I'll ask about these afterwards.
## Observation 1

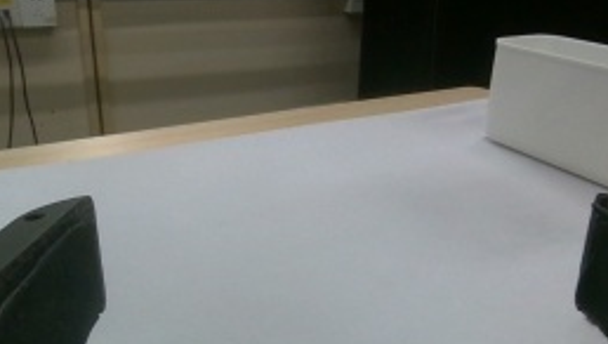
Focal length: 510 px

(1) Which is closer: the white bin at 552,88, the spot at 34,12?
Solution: The white bin at 552,88.
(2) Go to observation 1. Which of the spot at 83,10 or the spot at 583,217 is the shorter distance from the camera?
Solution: The spot at 583,217.
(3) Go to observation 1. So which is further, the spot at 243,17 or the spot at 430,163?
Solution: The spot at 243,17.
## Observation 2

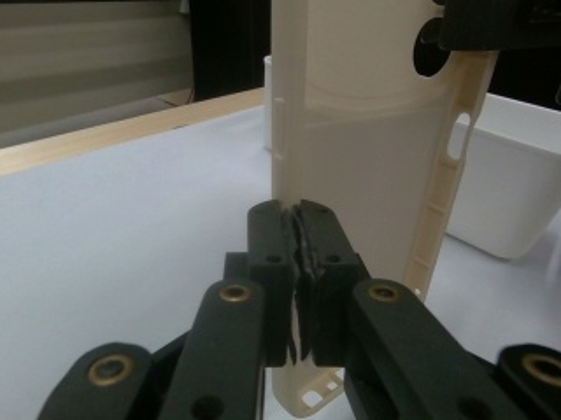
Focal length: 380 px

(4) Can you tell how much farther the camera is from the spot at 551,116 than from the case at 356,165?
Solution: 0.17 metres.
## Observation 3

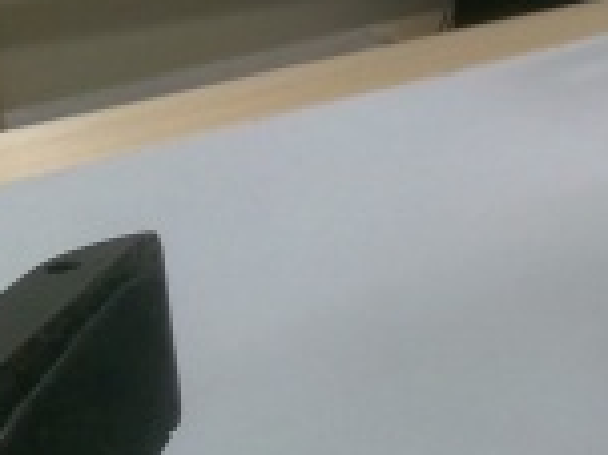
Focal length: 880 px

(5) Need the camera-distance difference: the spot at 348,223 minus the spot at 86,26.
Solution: -1.18 metres.
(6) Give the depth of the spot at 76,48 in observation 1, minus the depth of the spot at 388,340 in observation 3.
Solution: 1.08 metres.
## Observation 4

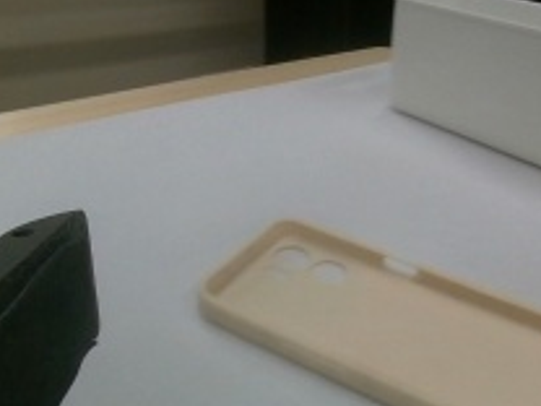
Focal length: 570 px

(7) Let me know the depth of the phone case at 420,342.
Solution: 0.24 metres.
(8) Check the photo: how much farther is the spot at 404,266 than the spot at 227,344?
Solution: 0.04 metres.
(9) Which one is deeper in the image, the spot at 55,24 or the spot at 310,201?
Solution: The spot at 55,24.
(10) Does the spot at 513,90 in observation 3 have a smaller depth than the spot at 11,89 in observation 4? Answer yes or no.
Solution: Yes.
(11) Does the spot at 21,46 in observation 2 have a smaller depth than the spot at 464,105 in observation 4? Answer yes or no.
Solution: No.
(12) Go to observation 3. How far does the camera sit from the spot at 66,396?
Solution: 0.08 metres.
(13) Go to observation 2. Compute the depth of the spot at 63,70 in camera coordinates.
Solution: 1.32 metres.
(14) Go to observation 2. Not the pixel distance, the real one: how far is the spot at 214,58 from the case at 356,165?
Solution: 1.31 metres.
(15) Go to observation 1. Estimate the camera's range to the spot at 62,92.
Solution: 1.39 metres.
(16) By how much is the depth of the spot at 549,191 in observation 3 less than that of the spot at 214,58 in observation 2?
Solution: 0.97 metres.
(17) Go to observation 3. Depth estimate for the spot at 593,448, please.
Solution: 0.23 metres.
